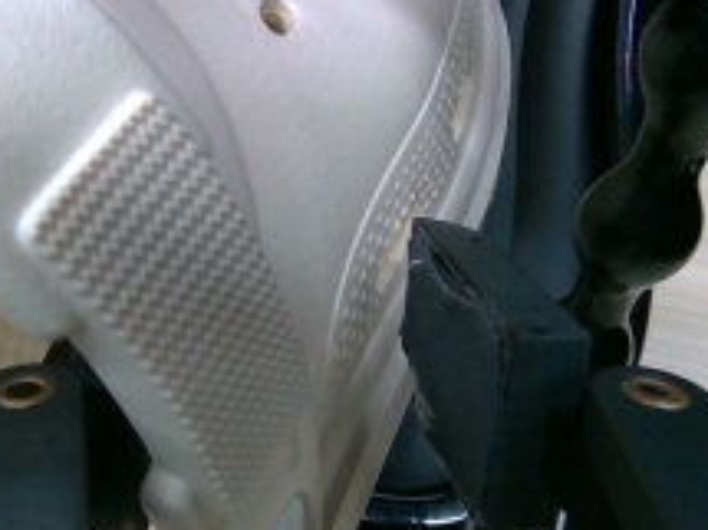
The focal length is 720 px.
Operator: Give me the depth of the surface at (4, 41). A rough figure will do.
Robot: 57 millimetres
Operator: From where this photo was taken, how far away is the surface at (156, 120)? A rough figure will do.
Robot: 63 millimetres
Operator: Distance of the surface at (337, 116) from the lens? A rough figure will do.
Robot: 113 millimetres
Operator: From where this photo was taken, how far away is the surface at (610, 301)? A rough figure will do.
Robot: 112 millimetres
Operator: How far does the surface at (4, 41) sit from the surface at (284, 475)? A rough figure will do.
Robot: 60 millimetres
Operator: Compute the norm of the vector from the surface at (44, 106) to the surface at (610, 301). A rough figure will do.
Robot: 85 millimetres
